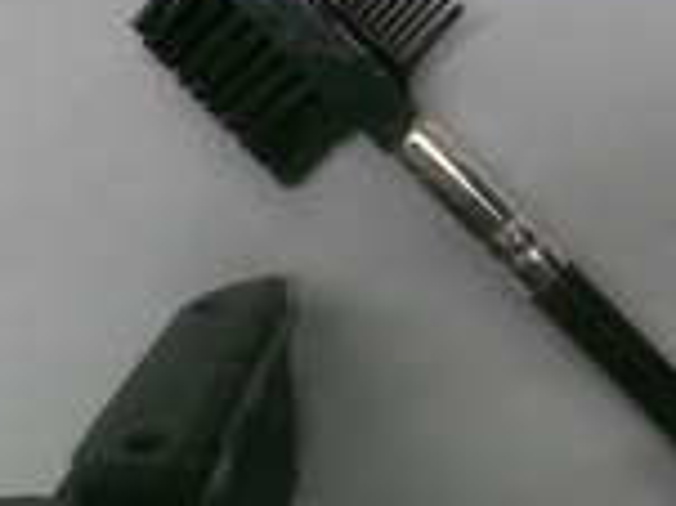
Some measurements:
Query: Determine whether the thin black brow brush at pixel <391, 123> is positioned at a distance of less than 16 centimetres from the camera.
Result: Yes.
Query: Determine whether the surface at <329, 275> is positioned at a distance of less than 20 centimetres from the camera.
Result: Yes.
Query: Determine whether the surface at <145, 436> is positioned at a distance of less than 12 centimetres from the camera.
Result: Yes.
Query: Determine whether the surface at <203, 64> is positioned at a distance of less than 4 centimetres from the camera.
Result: No.
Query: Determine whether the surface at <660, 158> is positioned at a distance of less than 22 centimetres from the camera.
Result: Yes.
